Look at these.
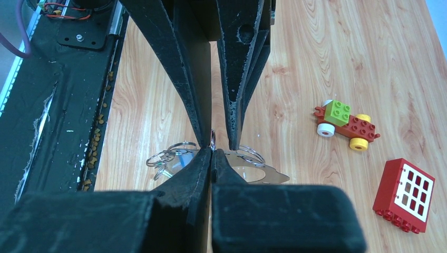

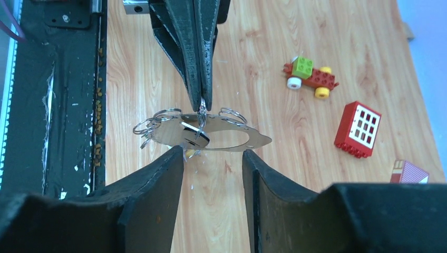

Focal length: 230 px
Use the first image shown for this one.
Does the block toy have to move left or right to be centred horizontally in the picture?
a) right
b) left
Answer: b
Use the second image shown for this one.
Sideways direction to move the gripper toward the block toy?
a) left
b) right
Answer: b
